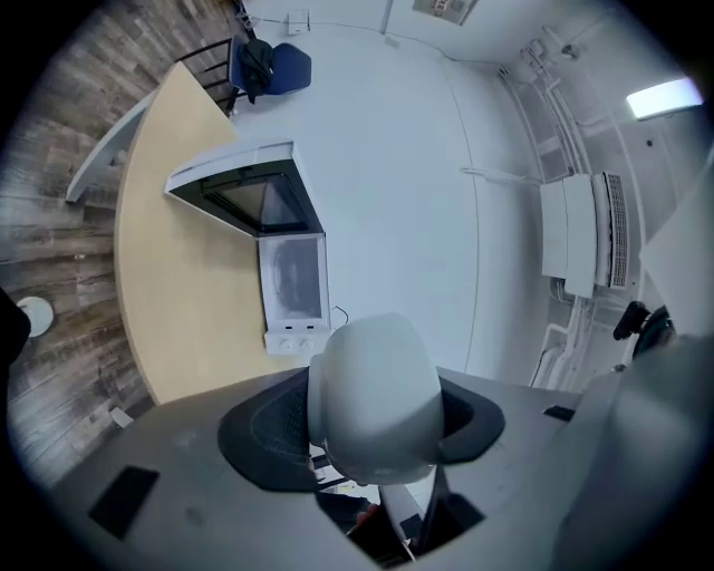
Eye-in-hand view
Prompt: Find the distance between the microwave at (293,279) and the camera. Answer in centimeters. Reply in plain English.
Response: In this image, the depth of the microwave at (293,279) is roughly 53.4 cm.

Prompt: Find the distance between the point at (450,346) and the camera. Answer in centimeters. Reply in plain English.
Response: In this image, the depth of the point at (450,346) is roughly 126.3 cm.

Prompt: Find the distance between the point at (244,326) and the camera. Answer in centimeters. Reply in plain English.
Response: In this image, the depth of the point at (244,326) is roughly 41.9 cm.

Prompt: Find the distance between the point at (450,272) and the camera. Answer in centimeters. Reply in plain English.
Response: In this image, the depth of the point at (450,272) is roughly 115.6 cm.

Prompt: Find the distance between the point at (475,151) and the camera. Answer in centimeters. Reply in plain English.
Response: In this image, the depth of the point at (475,151) is roughly 102.1 cm.

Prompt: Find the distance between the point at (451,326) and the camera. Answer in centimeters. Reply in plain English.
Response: In this image, the depth of the point at (451,326) is roughly 123.1 cm.

